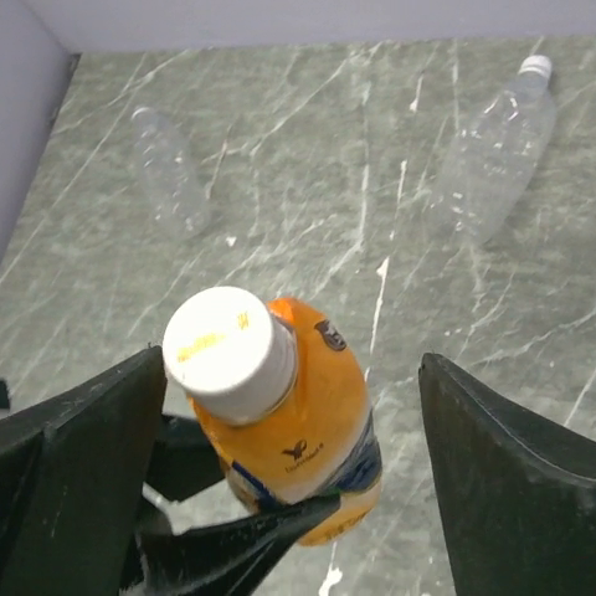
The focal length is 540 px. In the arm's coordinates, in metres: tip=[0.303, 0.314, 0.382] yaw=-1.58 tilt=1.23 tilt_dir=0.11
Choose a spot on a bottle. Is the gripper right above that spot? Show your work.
Bottle: pixel (262, 365)
Going straight down, the gripper lands at: (289, 363)
Error right in the image ≈ 0.000 m
Error up in the image ≈ -0.005 m
Image right, in the arm's axes = (cos(yaw), sin(yaw)) = (cos(-1.58), sin(-1.58)) = (-0.009, -1.000)
Image up, in the arm's axes = (-sin(yaw), cos(yaw)) = (1.000, -0.009)
Move = error right * image right + error up * image up = 0.000 * (-0.009, -1.000) + (-0.005) * (1.000, -0.009) = (-0.005, 0.000) m
New position = tip + move = (0.303, 0.314) + (-0.005, 0.000) = (0.298, 0.314) m
Length of the move = sqrt((-0.005)^2 + 0.000^2) = 0.005 m
Lined up (within 0.02 m)? 0.005 < 0.02, so yes
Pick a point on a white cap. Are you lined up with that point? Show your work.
White cap: pixel (229, 347)
Going straight down, the gripper lands at: (289, 363)
Error right in the image ≈ -0.008 m
Error up in the image ≈ 0.000 m
Image right, in the arm's axes = (cos(yaw), sin(yaw)) = (cos(-1.58), sin(-1.58)) = (-0.009, -1.000)
Image up, in the arm's axes = (-sin(yaw), cos(yaw)) = (1.000, -0.009)
Move = error right * image right + error up * image up = -0.008 * (-0.009, -1.000) + 0.000 * (1.000, -0.009) = (0.000, 0.008) m
New position = tip + move = (0.303, 0.314) + (0.000, 0.008) = (0.303, 0.322) m
Length of the move = sqrt(0.000^2 + 0.008^2) = 0.008 m
Lined up (within 0.02 m)? 0.008 < 0.02, so yes
